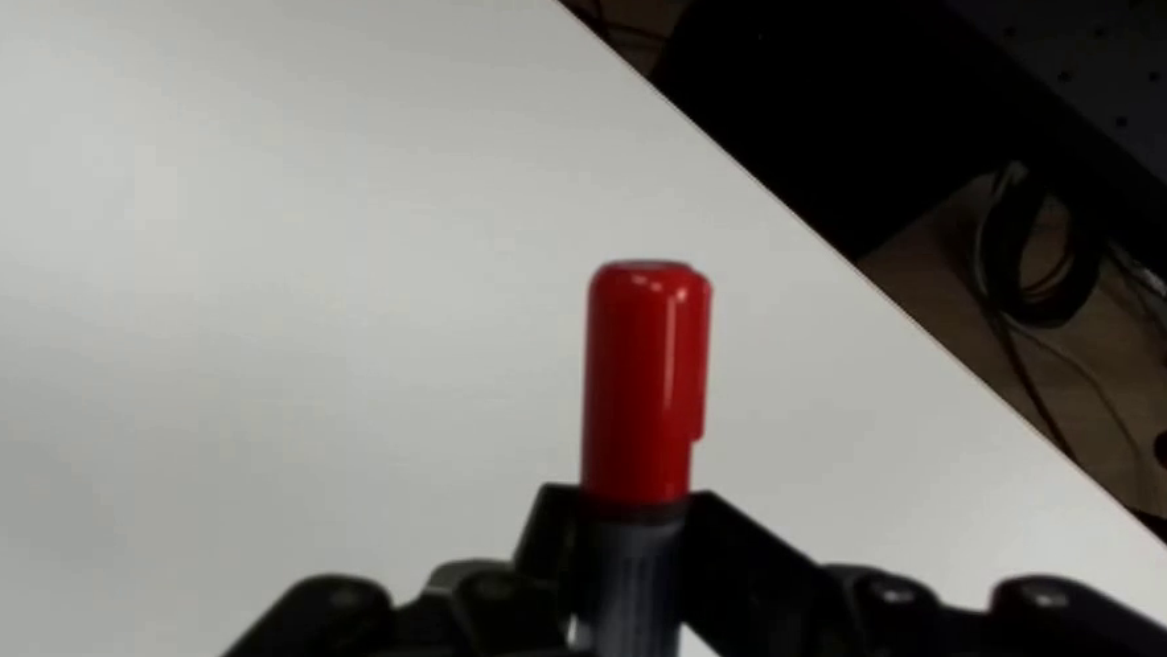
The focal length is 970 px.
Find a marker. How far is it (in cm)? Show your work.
Pixel: (648, 296)
Edges: (584, 503), (687, 509)
Size in pixels = √((687 − 584)² + (509 − 503)²) = 103 px
Real size ≈ 1.7 cm
Distance = focal length × real size / size in pixels = 970 × 1.7 / 103 = 16.0 cm
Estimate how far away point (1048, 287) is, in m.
1.282
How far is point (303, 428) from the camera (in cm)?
38.0
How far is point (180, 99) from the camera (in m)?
0.403
